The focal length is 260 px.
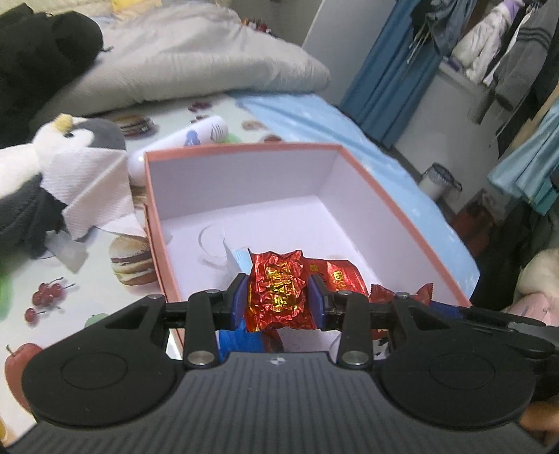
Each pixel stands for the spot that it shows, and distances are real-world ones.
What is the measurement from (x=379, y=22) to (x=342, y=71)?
57.8 cm

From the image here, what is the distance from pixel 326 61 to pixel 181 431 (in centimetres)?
215.4

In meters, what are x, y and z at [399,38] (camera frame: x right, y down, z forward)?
(0.985, -1.488, 1.600)

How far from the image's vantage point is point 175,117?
51.4cm

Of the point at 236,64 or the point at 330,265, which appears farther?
the point at 236,64

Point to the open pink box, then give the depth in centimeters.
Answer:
(244, 148), 33.0 centimeters

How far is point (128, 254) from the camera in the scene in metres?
0.299

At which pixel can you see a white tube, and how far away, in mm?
[184,139], 399 mm

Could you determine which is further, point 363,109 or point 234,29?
point 363,109

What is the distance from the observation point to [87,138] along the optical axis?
26.2 centimetres

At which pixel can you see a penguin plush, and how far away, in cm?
(70, 139), 24.5 cm

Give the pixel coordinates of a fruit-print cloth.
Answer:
(45, 297)

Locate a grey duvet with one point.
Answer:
[192,59]

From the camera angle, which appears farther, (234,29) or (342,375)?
(234,29)

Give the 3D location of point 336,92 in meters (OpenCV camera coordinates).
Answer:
(0.508, -1.130, 2.100)

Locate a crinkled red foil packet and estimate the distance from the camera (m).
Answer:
[275,290], 0.156 m

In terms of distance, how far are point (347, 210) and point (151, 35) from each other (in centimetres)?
76.1

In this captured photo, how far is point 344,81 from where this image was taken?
2030mm

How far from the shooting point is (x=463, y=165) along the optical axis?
1674mm

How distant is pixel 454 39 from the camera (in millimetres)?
820

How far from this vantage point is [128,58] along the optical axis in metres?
0.399

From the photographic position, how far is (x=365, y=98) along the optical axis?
2.070 metres

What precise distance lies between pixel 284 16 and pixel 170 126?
1.724 metres
